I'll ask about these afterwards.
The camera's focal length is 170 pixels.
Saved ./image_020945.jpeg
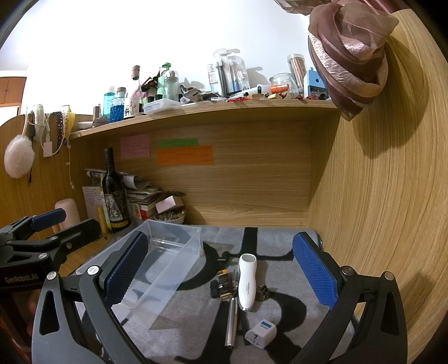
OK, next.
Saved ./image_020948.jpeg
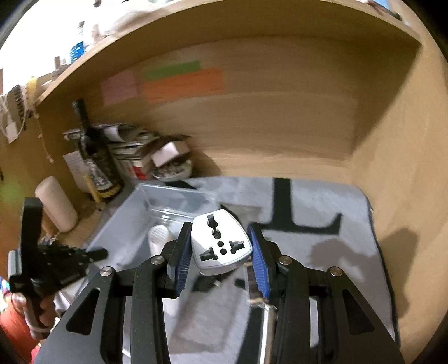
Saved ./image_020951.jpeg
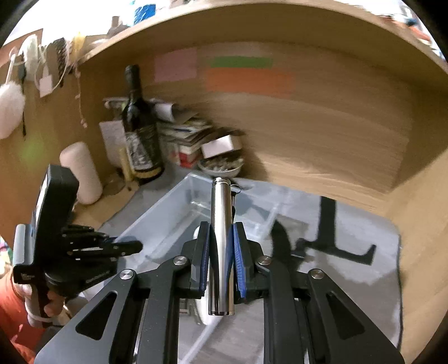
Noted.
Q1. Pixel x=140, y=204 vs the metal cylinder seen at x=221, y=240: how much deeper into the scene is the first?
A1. approx. 9in

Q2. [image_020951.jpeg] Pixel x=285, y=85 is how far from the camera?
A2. approx. 12in

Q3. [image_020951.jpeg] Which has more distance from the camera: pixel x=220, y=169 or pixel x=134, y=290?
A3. pixel x=220, y=169

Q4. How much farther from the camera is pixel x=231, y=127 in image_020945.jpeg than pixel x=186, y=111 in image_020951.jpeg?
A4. 3in

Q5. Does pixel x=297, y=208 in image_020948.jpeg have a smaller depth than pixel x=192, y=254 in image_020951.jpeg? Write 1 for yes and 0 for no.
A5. 0

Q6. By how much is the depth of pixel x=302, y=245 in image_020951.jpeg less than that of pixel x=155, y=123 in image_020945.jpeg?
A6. 5in

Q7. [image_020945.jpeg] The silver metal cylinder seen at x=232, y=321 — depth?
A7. approx. 8in

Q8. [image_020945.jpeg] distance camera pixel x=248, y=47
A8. approx. 18in

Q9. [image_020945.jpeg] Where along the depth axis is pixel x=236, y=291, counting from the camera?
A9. approx. 11in

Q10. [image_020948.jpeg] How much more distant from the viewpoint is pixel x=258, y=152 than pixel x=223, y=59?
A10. approx. 5in

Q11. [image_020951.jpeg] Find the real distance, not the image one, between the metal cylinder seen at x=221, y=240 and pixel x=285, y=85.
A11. approx. 14in

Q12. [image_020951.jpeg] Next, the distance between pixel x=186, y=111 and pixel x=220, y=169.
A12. approx. 8in

